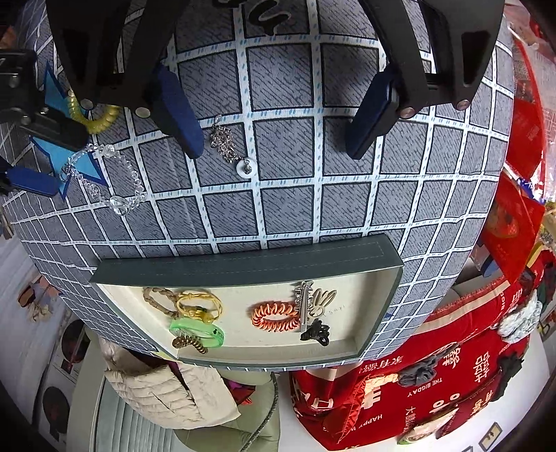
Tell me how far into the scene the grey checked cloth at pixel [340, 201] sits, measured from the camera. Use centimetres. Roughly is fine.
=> ~14 centimeters
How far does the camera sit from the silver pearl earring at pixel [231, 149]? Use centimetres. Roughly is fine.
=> ~12 centimeters
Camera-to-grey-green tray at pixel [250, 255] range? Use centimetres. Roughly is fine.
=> ~16 centimeters
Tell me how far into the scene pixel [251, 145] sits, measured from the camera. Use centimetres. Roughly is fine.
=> ~12 centimeters
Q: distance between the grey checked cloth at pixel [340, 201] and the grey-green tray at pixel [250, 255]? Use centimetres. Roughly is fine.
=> ~8 centimeters
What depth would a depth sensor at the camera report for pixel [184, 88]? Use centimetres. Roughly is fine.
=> ~10 centimeters
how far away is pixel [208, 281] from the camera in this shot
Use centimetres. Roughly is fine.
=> ~14 centimeters
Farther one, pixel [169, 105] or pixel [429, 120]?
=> Pixel [429, 120]
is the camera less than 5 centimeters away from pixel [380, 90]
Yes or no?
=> No
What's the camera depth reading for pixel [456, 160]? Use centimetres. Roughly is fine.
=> ~12 centimeters
